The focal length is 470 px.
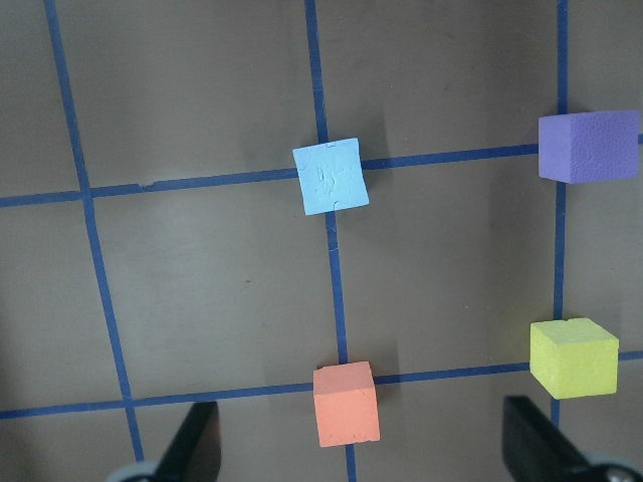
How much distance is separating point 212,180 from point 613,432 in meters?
0.537

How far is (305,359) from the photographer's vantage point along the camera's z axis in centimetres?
51.7

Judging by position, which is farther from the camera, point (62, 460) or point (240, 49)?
point (62, 460)

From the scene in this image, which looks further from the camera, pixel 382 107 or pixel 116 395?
pixel 116 395

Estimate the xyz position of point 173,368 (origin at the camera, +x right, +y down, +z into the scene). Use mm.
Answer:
(-166, 141, 517)

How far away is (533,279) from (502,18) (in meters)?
0.264

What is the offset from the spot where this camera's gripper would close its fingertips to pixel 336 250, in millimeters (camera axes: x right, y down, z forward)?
(1, -48, 330)

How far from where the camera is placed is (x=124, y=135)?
461 millimetres

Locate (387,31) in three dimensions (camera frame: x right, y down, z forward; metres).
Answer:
(0.060, -0.199, 0.442)

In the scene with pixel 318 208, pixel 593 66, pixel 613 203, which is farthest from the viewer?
pixel 613 203

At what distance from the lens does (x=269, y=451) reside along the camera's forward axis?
1.779 ft

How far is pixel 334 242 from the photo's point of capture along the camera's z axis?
1.601 ft

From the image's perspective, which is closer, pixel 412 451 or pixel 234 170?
pixel 234 170

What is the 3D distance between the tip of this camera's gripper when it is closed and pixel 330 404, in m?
0.319

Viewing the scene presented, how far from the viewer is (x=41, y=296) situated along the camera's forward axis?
497 millimetres

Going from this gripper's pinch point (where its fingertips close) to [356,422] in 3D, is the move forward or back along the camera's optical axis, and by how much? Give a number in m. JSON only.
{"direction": "forward", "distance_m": 0.306}

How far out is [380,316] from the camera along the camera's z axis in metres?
0.507

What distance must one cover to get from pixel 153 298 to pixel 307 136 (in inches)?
9.35

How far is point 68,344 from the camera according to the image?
0.510 meters

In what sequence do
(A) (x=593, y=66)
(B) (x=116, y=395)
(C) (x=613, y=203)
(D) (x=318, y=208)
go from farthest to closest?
(B) (x=116, y=395)
(C) (x=613, y=203)
(A) (x=593, y=66)
(D) (x=318, y=208)

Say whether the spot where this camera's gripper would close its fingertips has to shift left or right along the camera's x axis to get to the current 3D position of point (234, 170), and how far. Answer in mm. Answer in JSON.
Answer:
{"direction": "left", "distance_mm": 101}

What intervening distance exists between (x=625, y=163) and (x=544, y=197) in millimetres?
84

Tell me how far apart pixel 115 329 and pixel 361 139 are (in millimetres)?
332

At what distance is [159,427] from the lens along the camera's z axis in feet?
1.751

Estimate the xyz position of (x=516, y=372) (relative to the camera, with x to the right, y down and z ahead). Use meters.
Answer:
(0.216, 0.147, 0.523)

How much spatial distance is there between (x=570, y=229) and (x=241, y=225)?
1.121ft

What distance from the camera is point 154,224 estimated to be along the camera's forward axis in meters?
0.481
